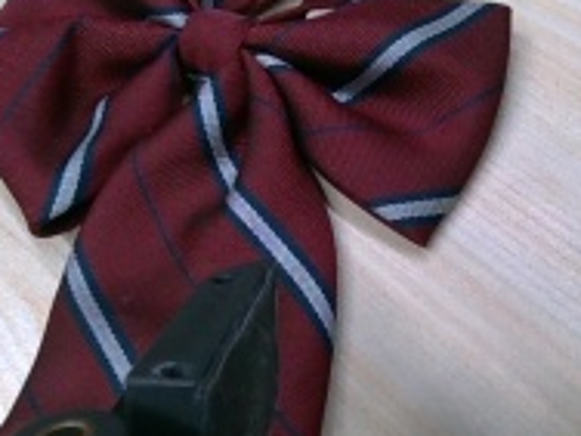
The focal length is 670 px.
Depth reading at the surface at (183, 106), in mm?

156 mm

distance camera the red bow at pixel (224, 88)
Use mm.

154 mm

I want to know how far the surface at (496, 418) is from the camera. Use mm.

120 mm

Give the 3D distance separating the red bow at pixel (224, 88) and the surface at (205, 239). Use mm.

35 mm

